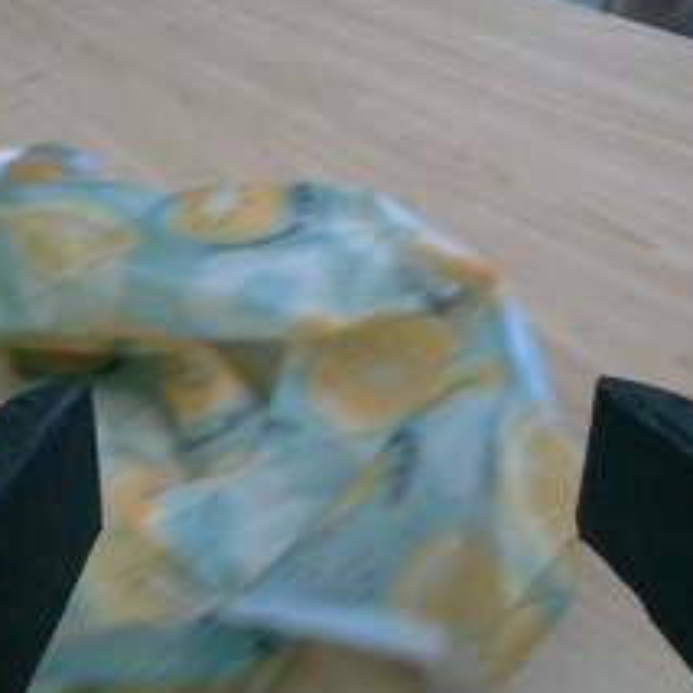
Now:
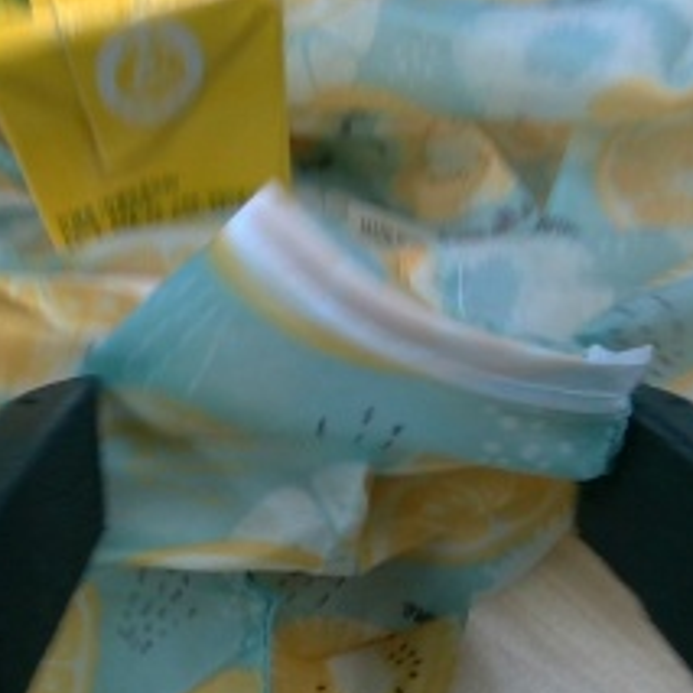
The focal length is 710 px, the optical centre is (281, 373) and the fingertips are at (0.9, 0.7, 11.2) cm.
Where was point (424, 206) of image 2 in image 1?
[179, 409]
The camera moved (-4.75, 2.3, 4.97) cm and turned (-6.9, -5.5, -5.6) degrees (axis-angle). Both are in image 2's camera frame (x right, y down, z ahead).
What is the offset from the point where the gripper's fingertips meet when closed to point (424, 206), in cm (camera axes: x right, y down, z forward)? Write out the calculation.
In image 1: (179, 409)
Lens distortion: small
Corrected for the turn = (179, 409) rotated by (6.9, 5.5, 5.6) degrees = (249, 317)
Parallax in x = 249 − 424 = -175 px
Pixels from centre = 249 − 281 = -32 px
Depth = (focal length × move right − pixels from centre × move ahead) / parallax = (710 × (-4.75) − (-32) × 4.97) / (-175) = (-3372.5 − (-159.04)) / (-175) = -3213.46 / (-175) = 18.4 cm
Right of the camera = (x − centre x) × depth / focal length = (424 − 281) × 18.4 / 710 = 3.7 cm
Down from the camera = (y − centre y) × depth / focal length = (206 − 373) × 18.4 / 710 = -4.3 cm
Offset = (right, down, depth) − fingertips = (3.7, -4.3, 18.4) − (0.9, 0.7, 11.2) = (2.8, -5.0, 7.2) cm
If I closed now, would that point be between the fingertips? no
